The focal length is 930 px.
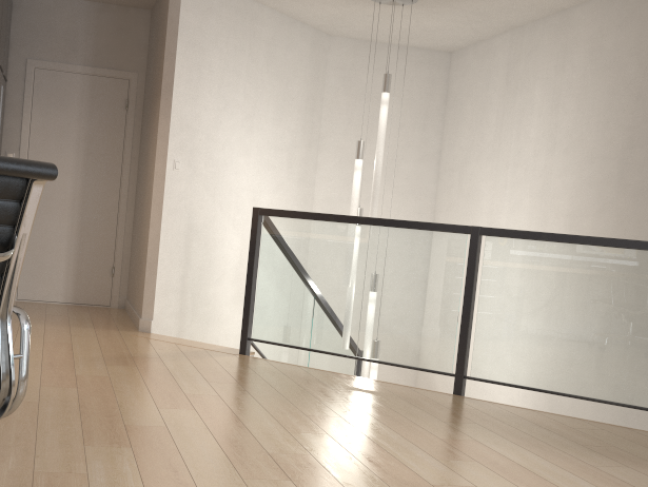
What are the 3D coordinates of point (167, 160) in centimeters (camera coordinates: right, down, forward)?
(-116, -61, 690)

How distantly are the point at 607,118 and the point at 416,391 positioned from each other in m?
2.42

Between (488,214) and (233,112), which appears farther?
(488,214)

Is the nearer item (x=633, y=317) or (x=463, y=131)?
(x=633, y=317)

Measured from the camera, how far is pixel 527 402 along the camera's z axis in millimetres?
7172

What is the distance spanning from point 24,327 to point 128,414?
2.10m

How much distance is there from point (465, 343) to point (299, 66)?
148 inches

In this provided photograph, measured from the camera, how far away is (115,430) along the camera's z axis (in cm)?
376

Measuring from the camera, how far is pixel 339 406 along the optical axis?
4817 millimetres

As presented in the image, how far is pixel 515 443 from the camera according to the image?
4374 millimetres

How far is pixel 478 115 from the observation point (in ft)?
27.8

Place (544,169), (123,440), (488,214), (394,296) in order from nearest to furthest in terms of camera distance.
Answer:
1. (123,440)
2. (394,296)
3. (544,169)
4. (488,214)

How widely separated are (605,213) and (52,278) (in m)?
4.70

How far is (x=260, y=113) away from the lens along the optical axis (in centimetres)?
795

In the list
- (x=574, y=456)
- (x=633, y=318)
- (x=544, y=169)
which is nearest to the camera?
(x=574, y=456)

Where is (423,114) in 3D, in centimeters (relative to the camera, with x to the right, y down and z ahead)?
(95, -124, 915)

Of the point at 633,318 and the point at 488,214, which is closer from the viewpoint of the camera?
the point at 633,318

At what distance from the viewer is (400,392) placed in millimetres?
5440

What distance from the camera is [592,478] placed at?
152 inches

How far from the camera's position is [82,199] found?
827 centimetres

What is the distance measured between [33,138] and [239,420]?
480 centimetres

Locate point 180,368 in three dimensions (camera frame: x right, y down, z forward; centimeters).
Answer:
(-85, 74, 547)

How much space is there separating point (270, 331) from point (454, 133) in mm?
3541
